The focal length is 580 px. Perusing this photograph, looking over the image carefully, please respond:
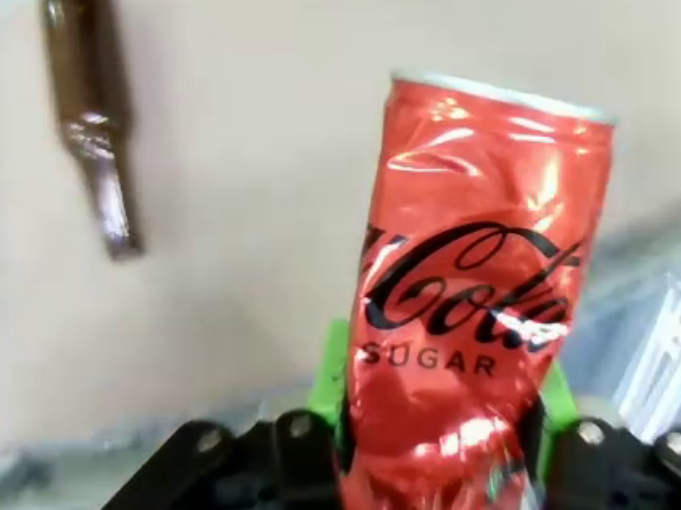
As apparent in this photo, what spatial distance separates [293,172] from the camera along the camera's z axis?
15.62 inches

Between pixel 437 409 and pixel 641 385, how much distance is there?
1.263ft

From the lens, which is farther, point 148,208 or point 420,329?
point 148,208

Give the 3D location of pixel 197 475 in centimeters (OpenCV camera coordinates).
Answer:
(-2.7, 4.0, 10.0)

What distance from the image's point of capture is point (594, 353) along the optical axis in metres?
0.418

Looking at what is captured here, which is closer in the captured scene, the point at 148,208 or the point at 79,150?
the point at 79,150

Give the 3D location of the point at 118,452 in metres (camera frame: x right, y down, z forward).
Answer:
(-0.155, 0.138, 0.371)

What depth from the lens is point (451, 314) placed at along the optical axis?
113 millimetres

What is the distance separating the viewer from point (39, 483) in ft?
1.113

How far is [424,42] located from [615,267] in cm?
20.9

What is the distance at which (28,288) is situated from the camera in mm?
380

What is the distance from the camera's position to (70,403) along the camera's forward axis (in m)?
0.386

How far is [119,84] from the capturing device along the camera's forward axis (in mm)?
366

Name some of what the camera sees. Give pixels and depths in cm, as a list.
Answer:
- red can [480,304]: 11.1 cm

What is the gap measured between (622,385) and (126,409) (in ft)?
1.239

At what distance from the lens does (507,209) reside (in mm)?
107

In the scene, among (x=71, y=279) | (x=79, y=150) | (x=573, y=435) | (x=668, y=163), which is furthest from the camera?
(x=668, y=163)

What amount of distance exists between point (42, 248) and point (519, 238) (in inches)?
14.47
